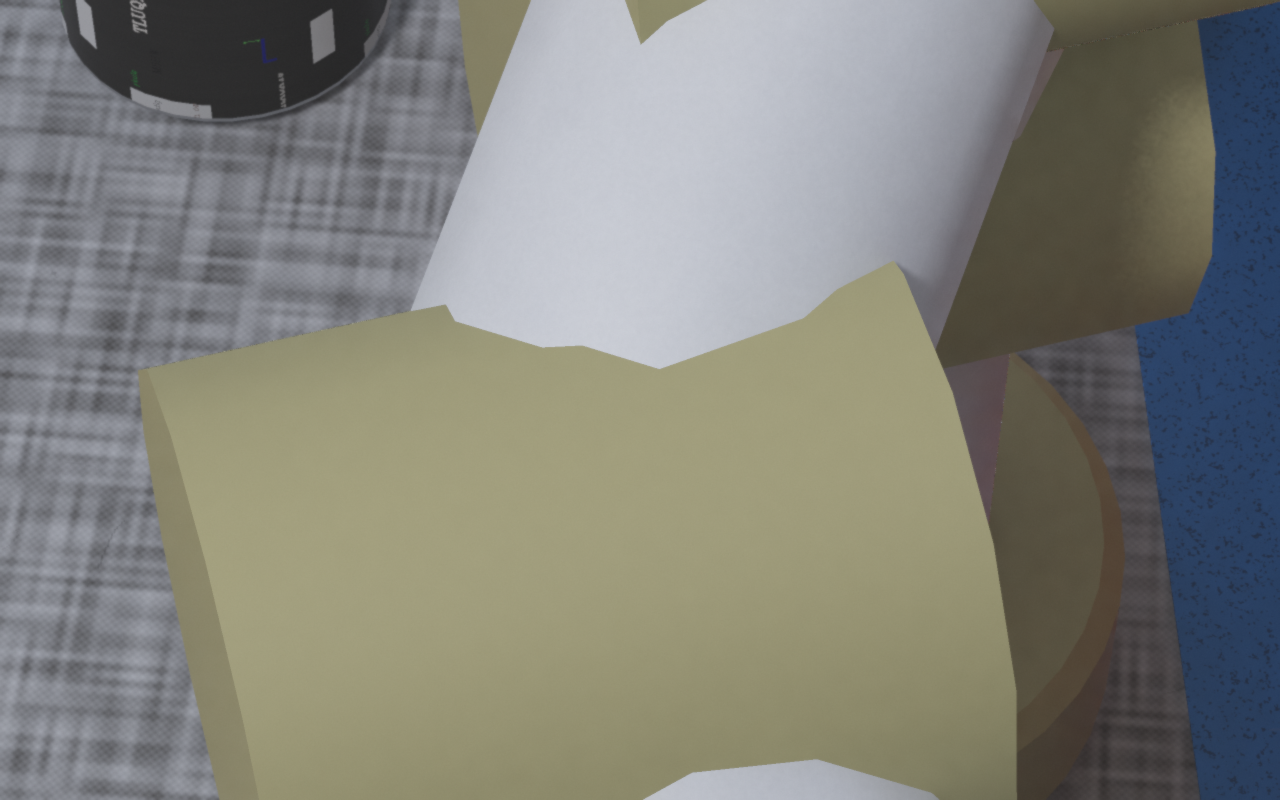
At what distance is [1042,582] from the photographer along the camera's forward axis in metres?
0.753

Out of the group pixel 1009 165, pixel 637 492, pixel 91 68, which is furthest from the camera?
pixel 91 68

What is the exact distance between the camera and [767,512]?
53.4 centimetres

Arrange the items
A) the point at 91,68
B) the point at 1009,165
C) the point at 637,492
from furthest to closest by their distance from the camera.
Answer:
1. the point at 91,68
2. the point at 1009,165
3. the point at 637,492

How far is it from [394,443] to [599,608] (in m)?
0.033

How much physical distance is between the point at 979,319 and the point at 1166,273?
29 millimetres

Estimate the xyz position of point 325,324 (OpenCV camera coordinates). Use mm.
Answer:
(-60, -14, 830)

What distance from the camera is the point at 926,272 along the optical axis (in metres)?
0.560

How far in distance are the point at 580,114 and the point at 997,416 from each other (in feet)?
0.576

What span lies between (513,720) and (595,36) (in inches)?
3.55

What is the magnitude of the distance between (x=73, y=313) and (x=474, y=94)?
159mm

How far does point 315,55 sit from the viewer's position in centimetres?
84.8

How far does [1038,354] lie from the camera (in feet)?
2.711

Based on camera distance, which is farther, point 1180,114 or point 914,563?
point 1180,114

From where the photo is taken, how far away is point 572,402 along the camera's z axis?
1.767ft

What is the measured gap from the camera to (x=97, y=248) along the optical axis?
33.08 inches

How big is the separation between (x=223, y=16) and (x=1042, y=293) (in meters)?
0.235

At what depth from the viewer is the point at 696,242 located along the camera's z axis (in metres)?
0.544

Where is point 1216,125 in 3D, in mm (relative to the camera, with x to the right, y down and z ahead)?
(113, -54, 860)

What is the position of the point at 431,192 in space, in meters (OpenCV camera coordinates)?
(-0.041, -0.040, 0.849)

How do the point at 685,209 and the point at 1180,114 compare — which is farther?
the point at 1180,114

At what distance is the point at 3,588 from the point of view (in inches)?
31.21

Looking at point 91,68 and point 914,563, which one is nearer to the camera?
point 914,563
